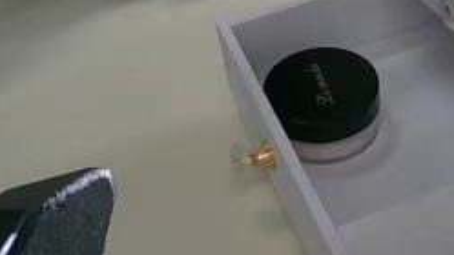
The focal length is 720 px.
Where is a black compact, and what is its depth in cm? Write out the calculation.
Position in the image: (321, 91)
Opposite edges: (304, 50), (356, 153)
Apparent size = √((356 − 304)² + (153 − 50)²) = 115 px
Real size ≈ 5.6 cm
Distance = focal length × real size ÷ apparent size = 720 × 5.6 ÷ 115 = 35.1 cm
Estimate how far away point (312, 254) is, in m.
0.293
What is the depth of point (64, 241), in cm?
7.9
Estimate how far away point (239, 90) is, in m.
0.344
